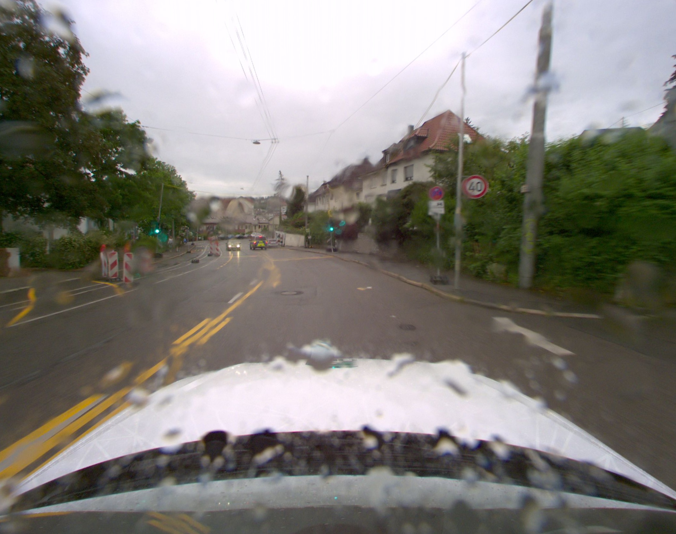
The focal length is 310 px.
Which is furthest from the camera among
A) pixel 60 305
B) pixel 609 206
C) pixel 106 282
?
pixel 106 282

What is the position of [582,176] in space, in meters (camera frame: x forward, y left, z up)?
(7.03, -5.38, 1.98)

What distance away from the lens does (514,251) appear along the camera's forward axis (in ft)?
30.6

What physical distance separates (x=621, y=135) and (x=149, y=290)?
1329 centimetres

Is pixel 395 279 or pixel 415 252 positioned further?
pixel 415 252

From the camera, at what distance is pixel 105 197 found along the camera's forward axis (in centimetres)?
2007

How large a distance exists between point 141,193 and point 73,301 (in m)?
17.0

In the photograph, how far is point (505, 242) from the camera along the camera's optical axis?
951 cm

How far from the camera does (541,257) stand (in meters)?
8.44

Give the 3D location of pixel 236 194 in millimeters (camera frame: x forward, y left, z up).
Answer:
(25868, 8677, 6064)

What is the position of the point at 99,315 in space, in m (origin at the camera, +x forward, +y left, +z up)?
(6.64, 5.11, -1.01)

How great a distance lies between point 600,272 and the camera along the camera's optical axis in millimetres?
6877

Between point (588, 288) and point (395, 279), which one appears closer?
point (588, 288)

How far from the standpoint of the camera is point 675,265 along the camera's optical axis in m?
6.12

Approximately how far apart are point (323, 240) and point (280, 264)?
61.1ft

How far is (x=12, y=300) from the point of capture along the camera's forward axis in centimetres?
842

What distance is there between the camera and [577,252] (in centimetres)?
710

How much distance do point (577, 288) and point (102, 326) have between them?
9806 millimetres

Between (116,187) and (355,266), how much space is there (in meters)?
17.9

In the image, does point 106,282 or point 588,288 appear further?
point 106,282

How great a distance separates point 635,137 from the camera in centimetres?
660

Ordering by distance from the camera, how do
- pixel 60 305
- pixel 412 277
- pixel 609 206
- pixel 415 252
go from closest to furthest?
pixel 609 206 < pixel 60 305 < pixel 412 277 < pixel 415 252

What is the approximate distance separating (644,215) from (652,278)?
1.16m
